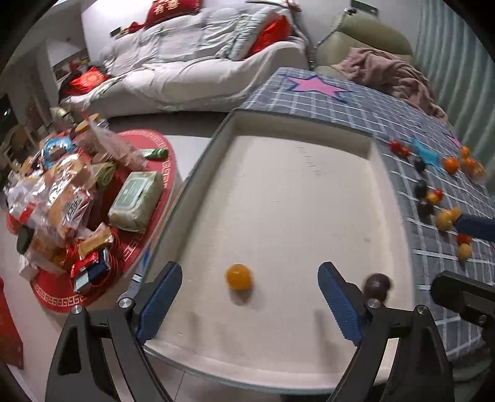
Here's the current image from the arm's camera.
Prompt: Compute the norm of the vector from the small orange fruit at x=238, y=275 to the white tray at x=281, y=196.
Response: The distance is about 0.096 meters.

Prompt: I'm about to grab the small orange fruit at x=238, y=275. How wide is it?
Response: My estimate is 0.018 meters.

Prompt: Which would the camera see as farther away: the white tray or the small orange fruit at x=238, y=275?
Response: Looks like the white tray.

